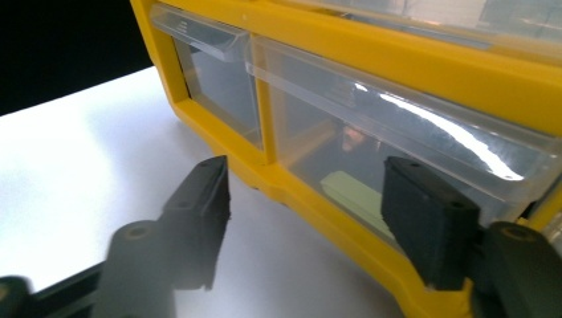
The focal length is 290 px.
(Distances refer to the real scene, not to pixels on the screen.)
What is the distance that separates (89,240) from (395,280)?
0.18 meters

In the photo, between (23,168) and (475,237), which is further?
(23,168)

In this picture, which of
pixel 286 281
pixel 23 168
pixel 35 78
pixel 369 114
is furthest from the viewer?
pixel 35 78

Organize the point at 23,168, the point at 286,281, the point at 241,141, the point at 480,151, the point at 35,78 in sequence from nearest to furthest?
1. the point at 480,151
2. the point at 286,281
3. the point at 241,141
4. the point at 23,168
5. the point at 35,78

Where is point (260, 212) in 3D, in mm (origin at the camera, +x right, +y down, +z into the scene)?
(-12, 34, 186)

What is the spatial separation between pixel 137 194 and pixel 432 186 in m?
0.19

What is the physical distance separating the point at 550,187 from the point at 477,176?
0.02 metres

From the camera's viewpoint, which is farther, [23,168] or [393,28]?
[23,168]

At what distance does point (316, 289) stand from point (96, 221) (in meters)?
0.15

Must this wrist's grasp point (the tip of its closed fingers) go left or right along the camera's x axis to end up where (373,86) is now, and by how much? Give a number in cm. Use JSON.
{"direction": "right", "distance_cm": 2.1}

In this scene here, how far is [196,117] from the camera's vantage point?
0.23 m

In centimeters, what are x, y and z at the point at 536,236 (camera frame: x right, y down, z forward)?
(5.8, 1.7, 6.4)

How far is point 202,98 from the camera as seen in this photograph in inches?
9.17

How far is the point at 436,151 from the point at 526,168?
0.068ft

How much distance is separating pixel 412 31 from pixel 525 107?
0.04 meters

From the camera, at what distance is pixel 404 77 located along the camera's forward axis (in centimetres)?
8.3

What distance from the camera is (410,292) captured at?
12.1 centimetres

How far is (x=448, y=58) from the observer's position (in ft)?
0.23

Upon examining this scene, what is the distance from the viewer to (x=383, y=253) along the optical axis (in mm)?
133

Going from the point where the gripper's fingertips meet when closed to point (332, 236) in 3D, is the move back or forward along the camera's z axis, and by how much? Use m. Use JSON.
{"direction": "forward", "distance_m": 0.040}

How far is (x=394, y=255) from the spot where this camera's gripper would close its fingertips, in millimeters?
60

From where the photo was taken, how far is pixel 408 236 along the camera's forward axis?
84 millimetres

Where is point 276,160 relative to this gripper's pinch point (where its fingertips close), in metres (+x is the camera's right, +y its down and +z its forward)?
(-0.011, -0.007, 0.069)

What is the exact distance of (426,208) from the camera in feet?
0.24

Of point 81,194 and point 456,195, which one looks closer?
point 456,195

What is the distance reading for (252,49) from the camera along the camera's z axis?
0.427 feet

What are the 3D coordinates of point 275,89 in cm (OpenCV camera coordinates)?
(-0.2, -3.5, 14.6)
